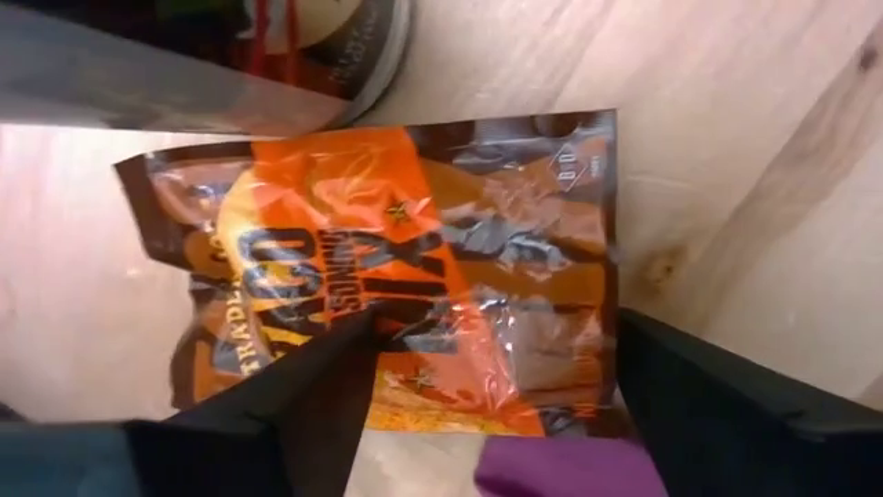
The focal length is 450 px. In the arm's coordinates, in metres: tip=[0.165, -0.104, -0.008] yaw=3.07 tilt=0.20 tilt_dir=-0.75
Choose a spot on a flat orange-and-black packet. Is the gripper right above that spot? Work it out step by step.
Flat orange-and-black packet: pixel (400, 262)
Where the gripper would land: (486, 330)
Gap right in the image ≈ -0.019 m
Gap up in the image ≈ 0.020 m
Image right, in the arm's axes = (cos(yaw), sin(yaw)) = (cos(3.07), sin(3.07)) = (-0.997, 0.072)
Image up, in the arm's axes = (-sin(yaw), cos(yaw)) = (-0.072, -0.997)
Move = gap right × image right + gap up × image up = -0.019 × (-0.997, 0.072) + 0.020 × (-0.072, -0.997) = (0.018, -0.021) m
New position = tip + move = (0.165, -0.104) + (0.018, -0.021) = (0.183, -0.125) m
Distance to move = √(0.018² + (-0.021)²) = 0.028 m
Lined up (within 0.02 m)? 0.028 ≥ 0.02, so no
